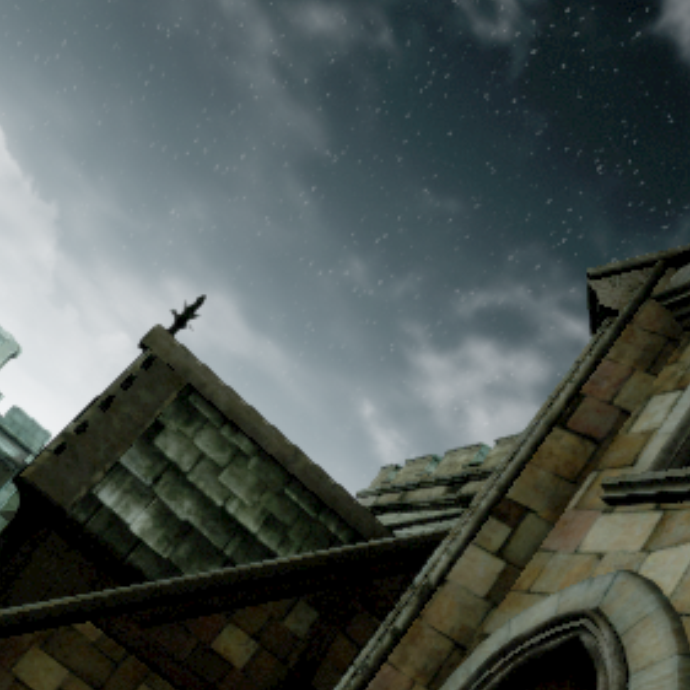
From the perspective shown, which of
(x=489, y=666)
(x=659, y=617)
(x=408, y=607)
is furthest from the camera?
(x=408, y=607)

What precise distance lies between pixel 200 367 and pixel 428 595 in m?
6.84

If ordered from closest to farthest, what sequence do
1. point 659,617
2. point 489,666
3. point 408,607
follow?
1. point 659,617
2. point 489,666
3. point 408,607

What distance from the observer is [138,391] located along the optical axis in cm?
1174

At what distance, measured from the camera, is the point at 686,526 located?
210 inches

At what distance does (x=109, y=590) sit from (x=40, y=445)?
33199mm

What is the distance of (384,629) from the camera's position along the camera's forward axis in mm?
6648

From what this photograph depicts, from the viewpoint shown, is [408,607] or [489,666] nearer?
[489,666]

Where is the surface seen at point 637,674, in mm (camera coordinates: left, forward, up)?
(-1739, 4441, -1972)

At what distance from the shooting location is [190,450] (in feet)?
38.7

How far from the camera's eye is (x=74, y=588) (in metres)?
10.1

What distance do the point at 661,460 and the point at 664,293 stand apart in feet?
7.70

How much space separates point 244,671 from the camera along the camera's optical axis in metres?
9.87

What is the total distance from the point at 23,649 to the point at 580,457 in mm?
6934

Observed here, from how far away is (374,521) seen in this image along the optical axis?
12828 mm

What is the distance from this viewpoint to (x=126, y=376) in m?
11.8

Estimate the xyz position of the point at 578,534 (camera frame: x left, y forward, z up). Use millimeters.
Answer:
(-1925, 6363, -1597)

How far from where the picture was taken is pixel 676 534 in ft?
17.5

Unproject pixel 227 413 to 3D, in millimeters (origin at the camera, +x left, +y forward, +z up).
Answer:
(1888, 12445, -1175)

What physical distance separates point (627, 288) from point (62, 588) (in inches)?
311

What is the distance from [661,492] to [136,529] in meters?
7.25

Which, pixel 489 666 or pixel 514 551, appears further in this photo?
pixel 514 551
